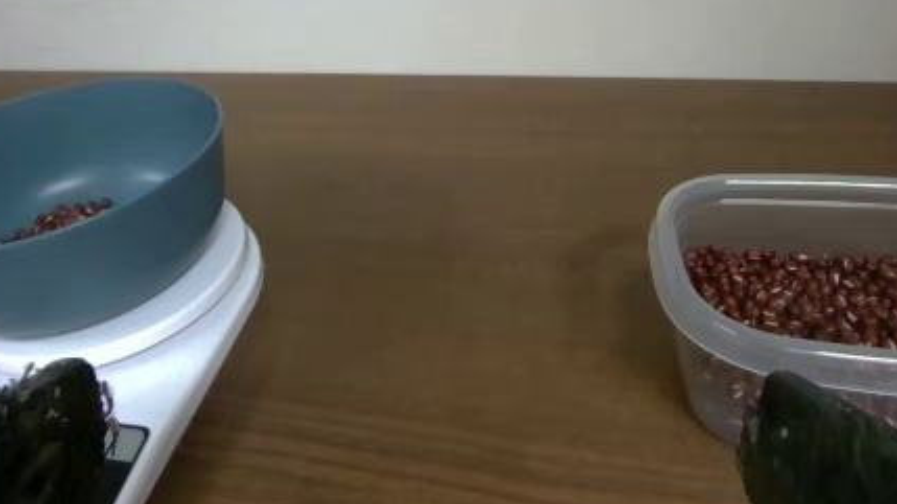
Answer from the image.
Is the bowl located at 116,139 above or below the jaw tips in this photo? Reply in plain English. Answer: In the photo, the bowl located at 116,139 is above the jaw tips.
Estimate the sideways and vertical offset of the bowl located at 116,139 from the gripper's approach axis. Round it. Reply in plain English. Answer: The in-plane displacement from the gripper axis to the bowl located at 116,139 amounts to 19 centimeters left and 9 centimeters down.
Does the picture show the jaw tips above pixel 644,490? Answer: Yes.
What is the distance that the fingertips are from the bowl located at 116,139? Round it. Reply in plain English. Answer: Distance from the claw tips to the bowl located at 116,139 is estimated at 36 centimeters.
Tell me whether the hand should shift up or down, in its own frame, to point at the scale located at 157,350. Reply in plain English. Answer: In gripper coordinates, the vertical direction toward the scale located at 157,350 is down.
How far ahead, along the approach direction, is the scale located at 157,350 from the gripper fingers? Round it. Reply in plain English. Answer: The along-axis distance from the fingertips to the scale works out to 17 centimeters.
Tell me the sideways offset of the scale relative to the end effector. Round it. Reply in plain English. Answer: Centering the tool tip on the scale calls for a sideways translation of 13 centimeters left.
